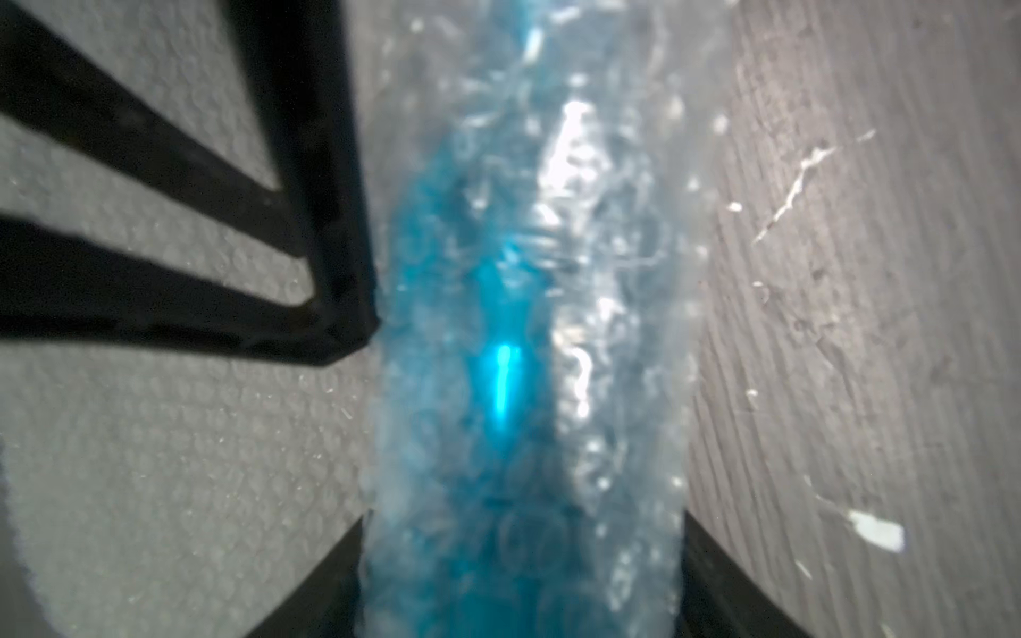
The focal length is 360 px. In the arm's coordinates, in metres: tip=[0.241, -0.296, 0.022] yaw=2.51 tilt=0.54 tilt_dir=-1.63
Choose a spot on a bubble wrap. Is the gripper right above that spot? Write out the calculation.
Bubble wrap: pixel (178, 466)
Going straight down, the gripper lands at: (528, 492)
Offset right in the image: about -0.141 m
Offset up in the image: about -0.008 m (measured in the arm's xy plane; from this camera angle, the point appears above the landing spot)
Image right, in the arm's axes = (cos(yaw), sin(yaw)) = (cos(2.51), sin(2.51)) = (-0.807, 0.590)
Image up, in the arm's axes = (-sin(yaw), cos(yaw)) = (-0.590, -0.807)
Move = offset right * image right + offset up * image up = -0.141 * (-0.807, 0.590) + (-0.008) * (-0.590, -0.807) = (0.119, -0.077) m
Target = tip + move = (0.241, -0.296) + (0.119, -0.077) = (0.360, -0.373) m
Distance to move = sqrt(0.119^2 + (-0.077)^2) = 0.142 m
Lined up (within 0.02 m)? 0.142 >= 0.02, so no
